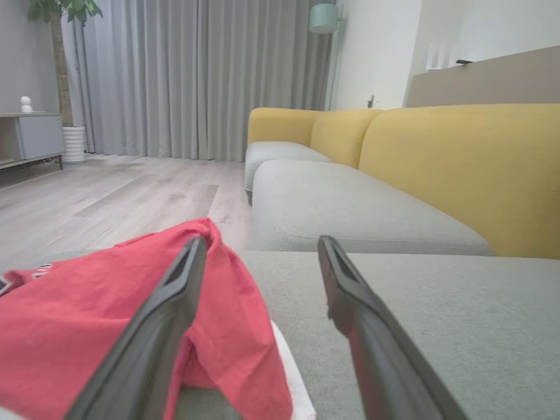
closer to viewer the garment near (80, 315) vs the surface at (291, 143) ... The garment near (80, 315)
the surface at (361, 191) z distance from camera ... 3 ft
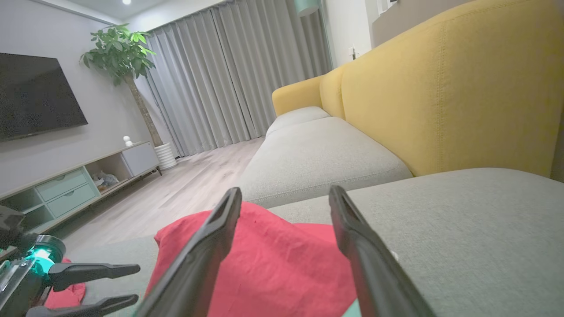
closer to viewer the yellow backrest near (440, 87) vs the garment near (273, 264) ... The garment
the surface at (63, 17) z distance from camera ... 8 ft
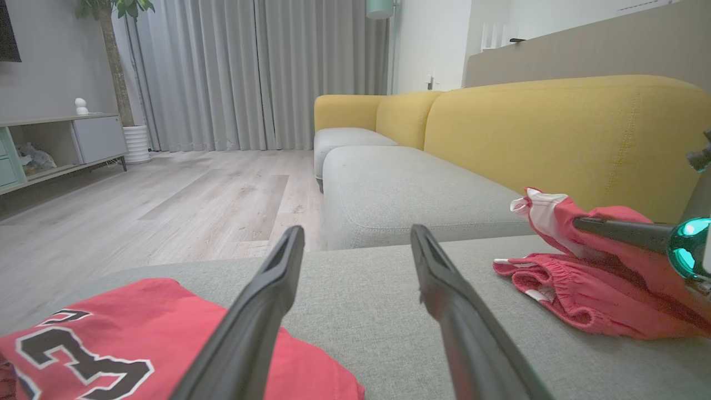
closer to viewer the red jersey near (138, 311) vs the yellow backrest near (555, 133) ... The red jersey
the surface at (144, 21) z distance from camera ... 9 ft
